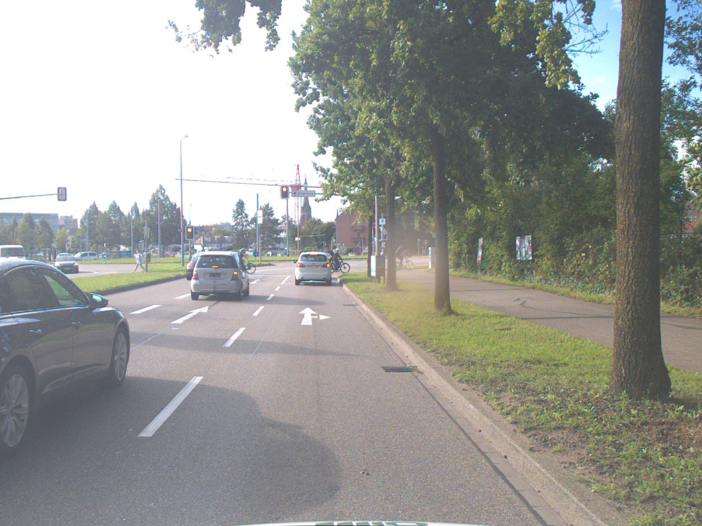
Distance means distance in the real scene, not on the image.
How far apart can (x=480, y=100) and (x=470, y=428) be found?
8.92m

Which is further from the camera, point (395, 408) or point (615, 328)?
point (615, 328)

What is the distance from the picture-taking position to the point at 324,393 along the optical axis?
8039mm

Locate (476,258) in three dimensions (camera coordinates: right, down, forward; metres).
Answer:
(6.22, -0.20, 35.28)

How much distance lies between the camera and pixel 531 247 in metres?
26.2

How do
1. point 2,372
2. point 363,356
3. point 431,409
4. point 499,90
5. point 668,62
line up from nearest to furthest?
point 2,372
point 668,62
point 431,409
point 363,356
point 499,90

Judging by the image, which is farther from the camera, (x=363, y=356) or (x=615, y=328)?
(x=615, y=328)

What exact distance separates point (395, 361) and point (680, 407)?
4929 mm

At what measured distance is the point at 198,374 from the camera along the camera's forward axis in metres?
9.16

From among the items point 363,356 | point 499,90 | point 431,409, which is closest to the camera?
point 431,409

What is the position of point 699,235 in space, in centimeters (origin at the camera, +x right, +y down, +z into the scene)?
(747, -57, 1538)

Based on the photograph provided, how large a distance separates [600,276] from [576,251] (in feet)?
8.91

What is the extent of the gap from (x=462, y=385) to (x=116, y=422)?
3.68 m

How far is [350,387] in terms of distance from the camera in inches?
334

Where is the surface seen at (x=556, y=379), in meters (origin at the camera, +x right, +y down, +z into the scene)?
(2.29, 1.24, 7.97)

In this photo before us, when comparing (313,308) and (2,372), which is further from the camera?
(313,308)

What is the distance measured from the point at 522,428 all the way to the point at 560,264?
60.6ft

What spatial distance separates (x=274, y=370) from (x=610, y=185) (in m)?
16.9

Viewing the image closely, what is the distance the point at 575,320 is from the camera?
14.8 meters

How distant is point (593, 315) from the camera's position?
1558cm

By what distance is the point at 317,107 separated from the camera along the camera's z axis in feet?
89.3

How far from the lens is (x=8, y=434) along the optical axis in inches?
201

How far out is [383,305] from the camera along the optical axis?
1943 centimetres
